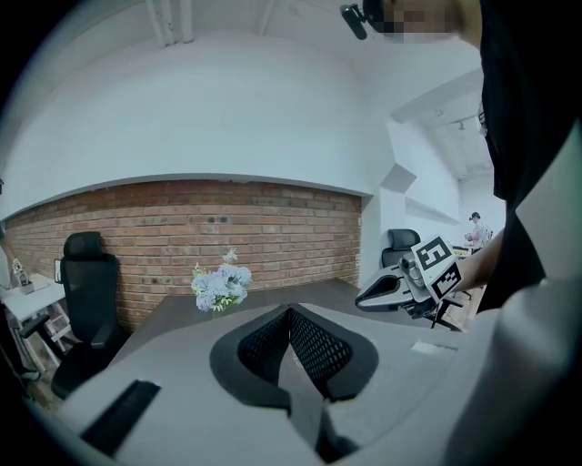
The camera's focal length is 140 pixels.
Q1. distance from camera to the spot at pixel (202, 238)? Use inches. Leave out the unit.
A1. 27.5

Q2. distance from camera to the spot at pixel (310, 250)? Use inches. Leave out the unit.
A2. 37.2

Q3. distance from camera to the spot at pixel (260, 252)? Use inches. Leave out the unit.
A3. 32.4

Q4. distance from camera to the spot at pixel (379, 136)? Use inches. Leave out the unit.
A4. 32.9

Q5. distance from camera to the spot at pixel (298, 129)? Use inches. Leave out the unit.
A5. 28.9

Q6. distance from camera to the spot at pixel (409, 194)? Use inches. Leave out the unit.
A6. 44.8

